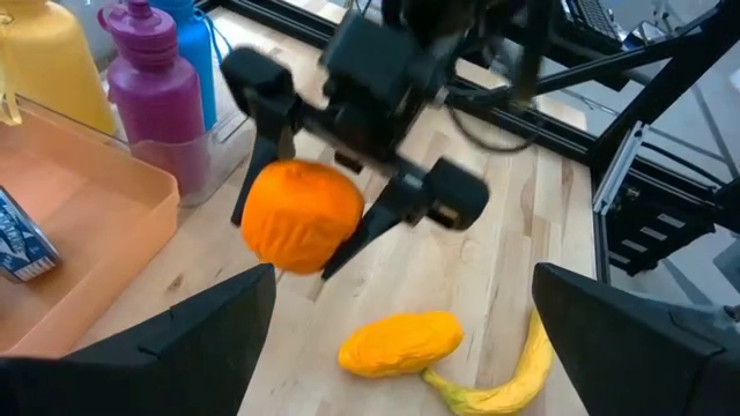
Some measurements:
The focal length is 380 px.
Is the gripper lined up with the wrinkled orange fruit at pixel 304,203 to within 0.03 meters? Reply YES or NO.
NO

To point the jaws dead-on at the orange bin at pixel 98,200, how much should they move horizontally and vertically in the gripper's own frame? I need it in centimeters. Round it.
left by 30 and down by 7

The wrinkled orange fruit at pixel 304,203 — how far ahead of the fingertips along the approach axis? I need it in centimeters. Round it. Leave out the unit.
10

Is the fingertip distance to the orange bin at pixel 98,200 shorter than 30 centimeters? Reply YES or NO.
NO

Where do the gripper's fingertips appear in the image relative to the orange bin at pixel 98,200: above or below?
below

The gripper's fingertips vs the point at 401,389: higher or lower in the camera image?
higher

